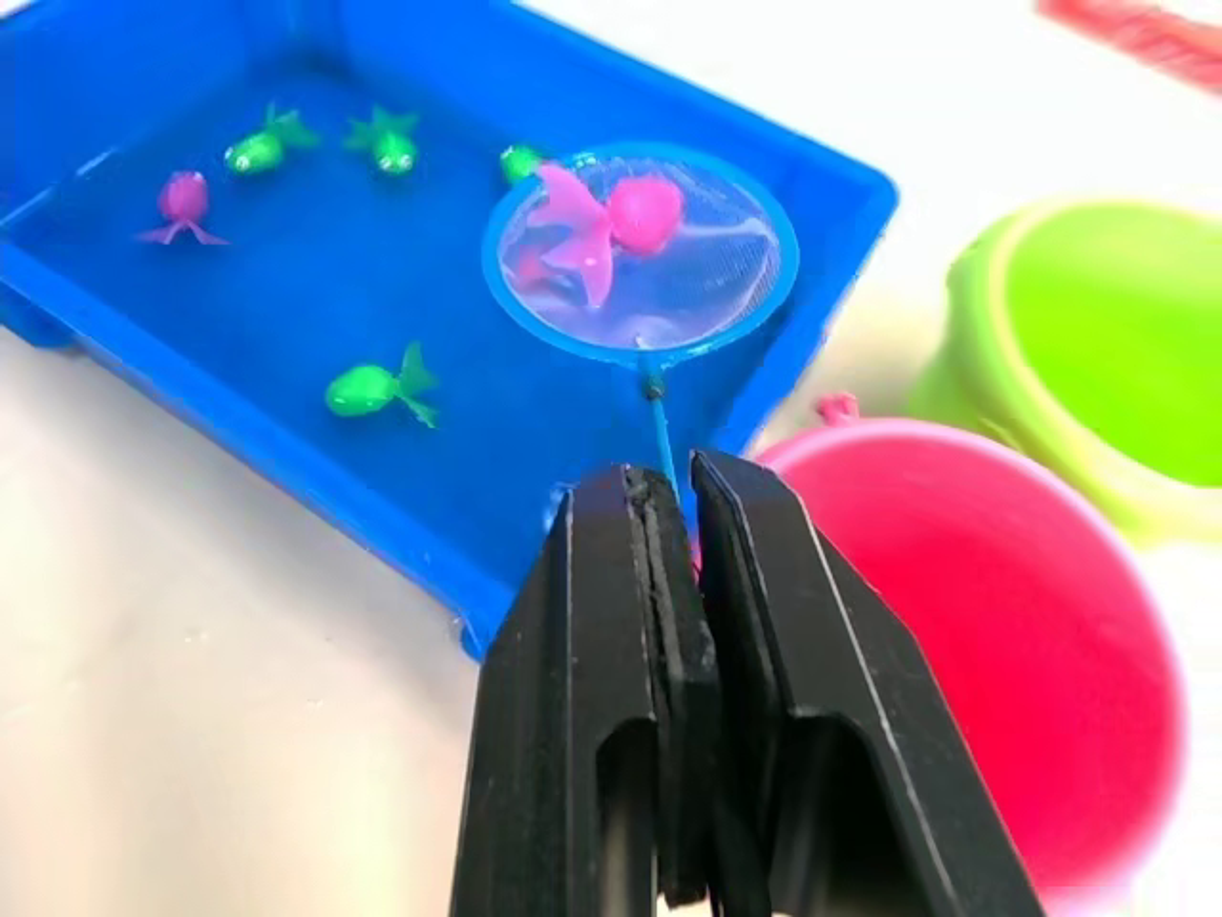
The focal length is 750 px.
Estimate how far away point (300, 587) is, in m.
0.245
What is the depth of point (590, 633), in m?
0.061
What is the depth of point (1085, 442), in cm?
19.4
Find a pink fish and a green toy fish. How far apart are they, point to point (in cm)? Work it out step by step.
Pink fish: pixel (184, 195), depth ≈ 28.9 cm
Green toy fish: pixel (388, 142), depth ≈ 31.7 cm
Difference across the image ≈ 7.8 cm
Depth difference = 31.7 − 28.9 = 2.8 cm
Straight-line distance = √(difference across the image² + depth difference²) = √(7.8² + 2.8²) = 8.3 cm
